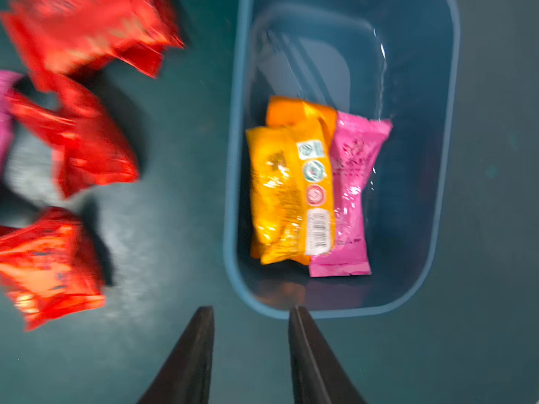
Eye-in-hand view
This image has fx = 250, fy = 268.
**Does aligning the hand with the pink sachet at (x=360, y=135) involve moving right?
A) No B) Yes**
B) Yes

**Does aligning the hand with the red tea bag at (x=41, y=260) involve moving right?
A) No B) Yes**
A) No

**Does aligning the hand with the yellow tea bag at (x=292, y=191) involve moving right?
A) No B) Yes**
B) Yes

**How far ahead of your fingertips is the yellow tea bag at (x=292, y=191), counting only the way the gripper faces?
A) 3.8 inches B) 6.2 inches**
A) 3.8 inches

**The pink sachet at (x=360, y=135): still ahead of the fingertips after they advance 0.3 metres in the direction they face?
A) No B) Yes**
A) No

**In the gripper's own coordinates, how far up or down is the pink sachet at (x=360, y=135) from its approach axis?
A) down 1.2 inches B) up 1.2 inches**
B) up 1.2 inches

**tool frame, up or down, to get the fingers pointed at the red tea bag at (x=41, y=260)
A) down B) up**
A) down

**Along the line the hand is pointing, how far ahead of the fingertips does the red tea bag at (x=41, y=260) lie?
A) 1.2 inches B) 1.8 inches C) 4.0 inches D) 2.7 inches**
D) 2.7 inches

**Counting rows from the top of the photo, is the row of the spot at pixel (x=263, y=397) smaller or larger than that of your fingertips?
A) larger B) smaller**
A) larger

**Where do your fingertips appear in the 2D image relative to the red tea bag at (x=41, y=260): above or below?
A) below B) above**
A) below

